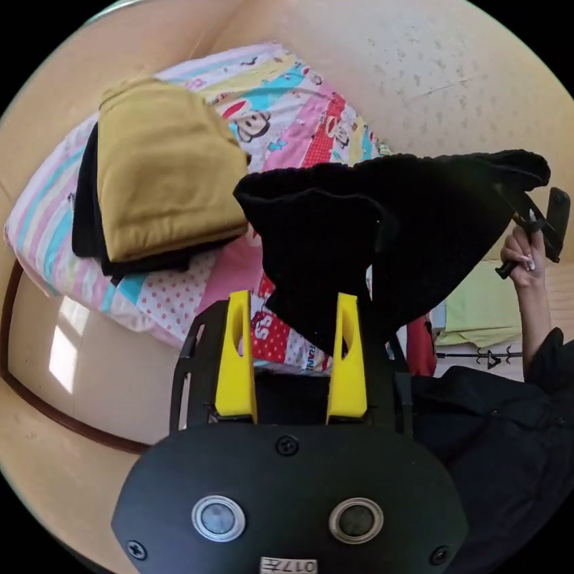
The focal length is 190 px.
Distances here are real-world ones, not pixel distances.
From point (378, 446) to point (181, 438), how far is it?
61mm

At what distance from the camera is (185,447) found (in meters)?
0.04

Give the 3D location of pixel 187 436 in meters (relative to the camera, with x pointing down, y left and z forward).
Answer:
(0.046, 0.032, 0.044)

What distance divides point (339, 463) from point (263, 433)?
2.4 cm

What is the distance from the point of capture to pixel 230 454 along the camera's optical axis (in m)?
0.04

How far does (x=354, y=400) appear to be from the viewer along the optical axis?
0.203 feet

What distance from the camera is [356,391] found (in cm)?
6.5

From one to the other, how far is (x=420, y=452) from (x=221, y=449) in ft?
0.20

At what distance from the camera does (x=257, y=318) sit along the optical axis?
1.355ft

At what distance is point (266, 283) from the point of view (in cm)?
44.2

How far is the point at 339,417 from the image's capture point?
0.06 meters

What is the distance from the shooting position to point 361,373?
0.233ft

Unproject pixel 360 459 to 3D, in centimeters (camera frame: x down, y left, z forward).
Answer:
(4.9, -2.0, 3.9)

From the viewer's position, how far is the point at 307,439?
45mm

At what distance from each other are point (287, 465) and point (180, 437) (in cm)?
3.4

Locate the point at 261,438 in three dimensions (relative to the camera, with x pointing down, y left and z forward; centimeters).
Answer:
(4.4, 0.8, 4.6)
